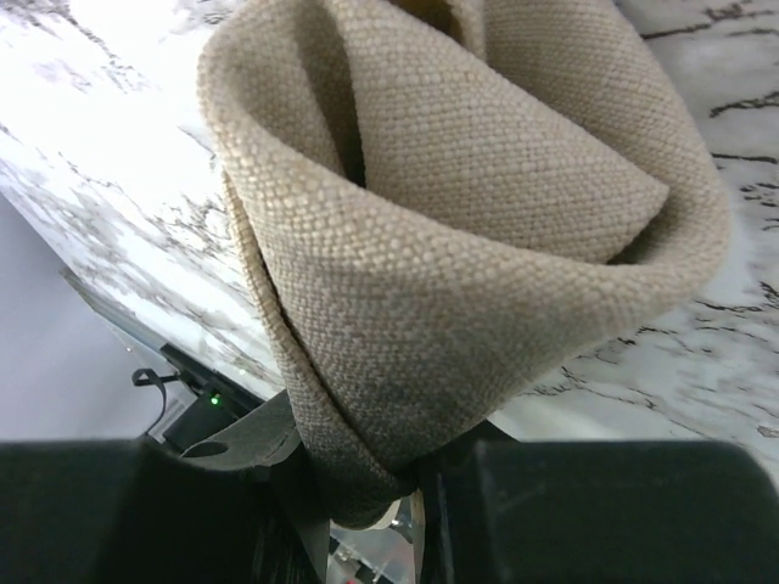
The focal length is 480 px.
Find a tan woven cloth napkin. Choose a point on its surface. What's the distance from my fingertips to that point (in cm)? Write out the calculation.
Where the fingertips would meet: pixel (373, 357), depth ≈ 14.9 cm
Tan woven cloth napkin: pixel (475, 189), depth ≈ 6.7 cm
Forward = object depth - fingertip depth = 6.7 - 14.9 = -8.2 cm
Right of the fingertips ≈ 1.8 cm
Down from the fingertips ≈ -3.4 cm
Total distance = sqrt(forward^2 + right^2 + down^2) = sqrt((-8.2)^2 + 1.8^2 + (-3.4)^2) = 9.1 cm
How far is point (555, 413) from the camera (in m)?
0.15
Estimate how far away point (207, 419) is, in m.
0.43
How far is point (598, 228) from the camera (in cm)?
6.7
